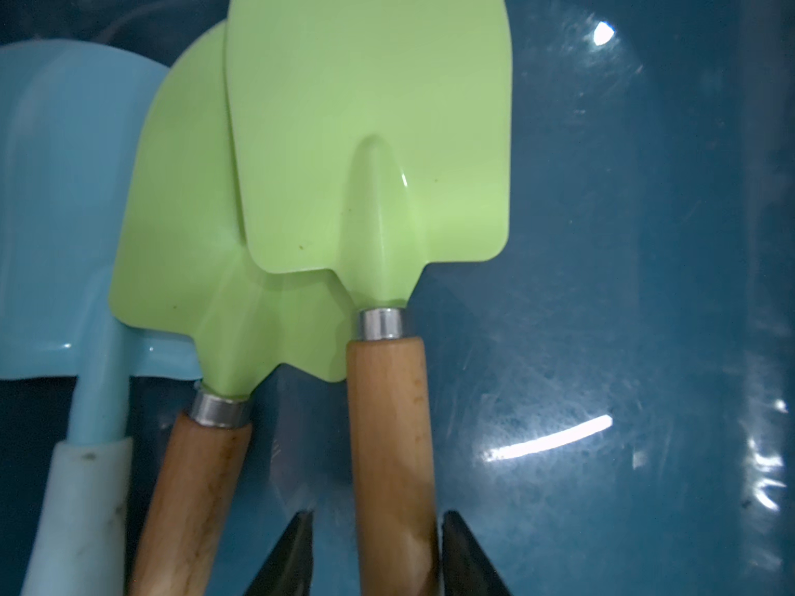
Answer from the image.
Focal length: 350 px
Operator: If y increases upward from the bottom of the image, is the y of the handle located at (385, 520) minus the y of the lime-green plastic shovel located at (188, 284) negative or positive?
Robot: Negative.
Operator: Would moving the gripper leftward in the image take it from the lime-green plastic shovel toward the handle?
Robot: No.
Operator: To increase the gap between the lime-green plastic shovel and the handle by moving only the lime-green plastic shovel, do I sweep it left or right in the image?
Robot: Left.
